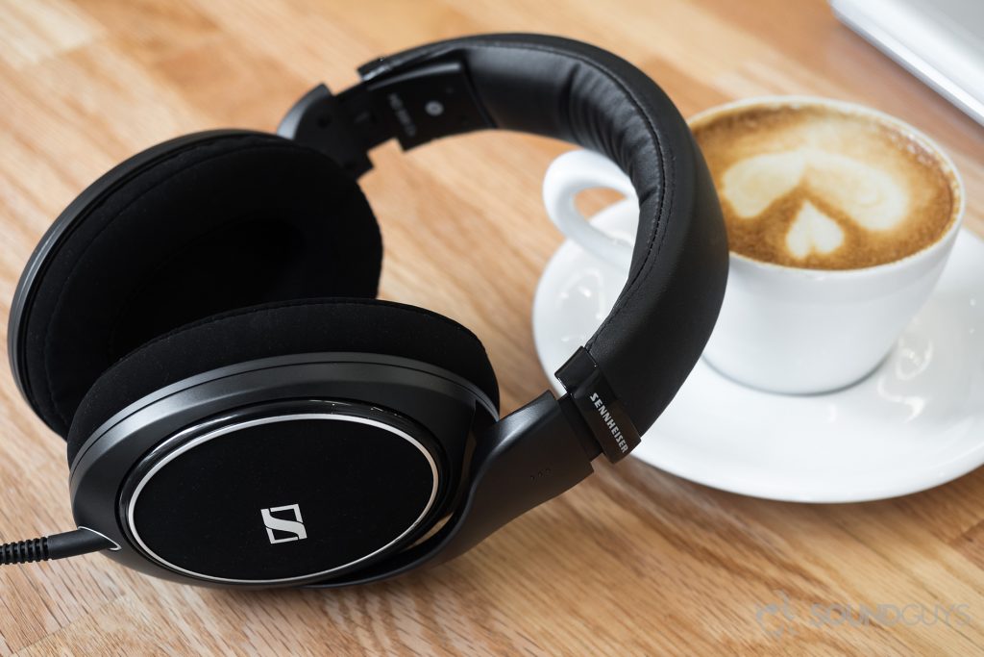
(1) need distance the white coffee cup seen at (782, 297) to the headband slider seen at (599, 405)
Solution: 86 millimetres
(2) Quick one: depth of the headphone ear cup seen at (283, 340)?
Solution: 392 millimetres
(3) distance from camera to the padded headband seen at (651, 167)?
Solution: 435 millimetres
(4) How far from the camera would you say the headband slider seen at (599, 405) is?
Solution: 399 millimetres
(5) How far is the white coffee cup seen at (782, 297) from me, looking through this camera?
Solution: 458 millimetres
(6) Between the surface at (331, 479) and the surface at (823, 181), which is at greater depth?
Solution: The surface at (823, 181)
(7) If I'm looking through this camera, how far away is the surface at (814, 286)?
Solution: 451 millimetres
